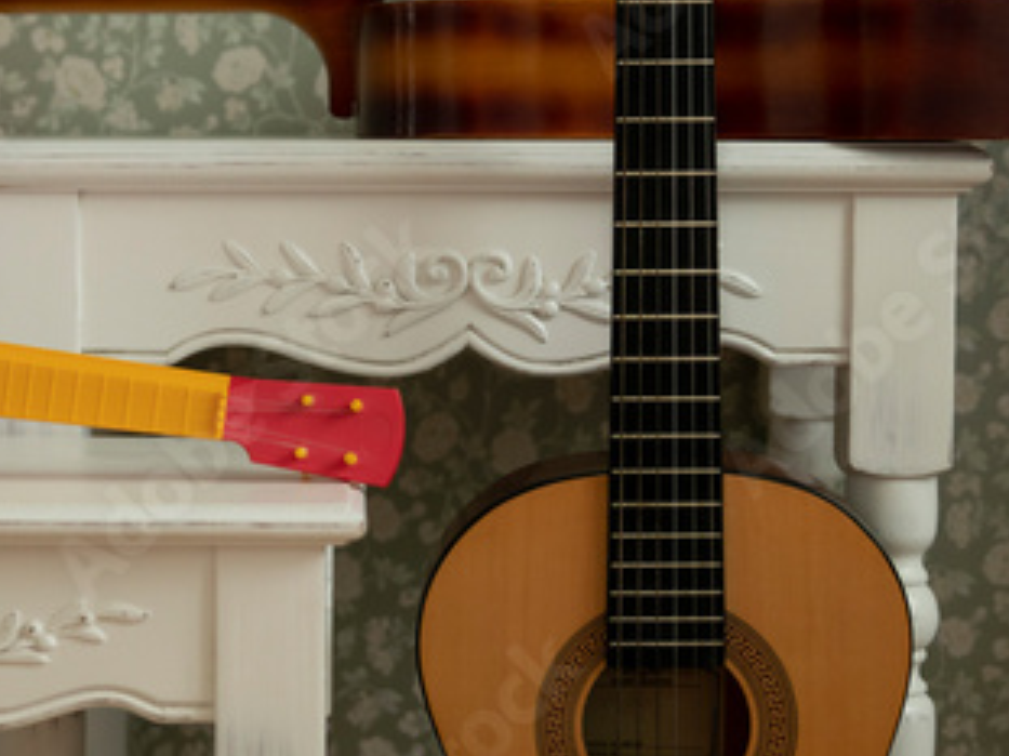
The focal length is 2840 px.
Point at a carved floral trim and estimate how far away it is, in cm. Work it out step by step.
Pixel: (416, 287)
Edge pixels: (176, 280), (760, 293)
Apparent span = √((760 − 176)² + (293 − 280)²) = 584 px
Actual span ≈ 37.0 cm
Depth = focal length × actual span / apparent span = 2840 × 37.0 / 584 = 179.9 cm
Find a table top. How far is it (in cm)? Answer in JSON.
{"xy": [442, 167], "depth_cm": 178.2}
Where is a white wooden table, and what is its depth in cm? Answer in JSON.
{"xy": [504, 296], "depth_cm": 179.8}
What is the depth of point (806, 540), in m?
1.714
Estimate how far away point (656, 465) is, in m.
1.720
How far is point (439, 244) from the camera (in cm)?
179.9
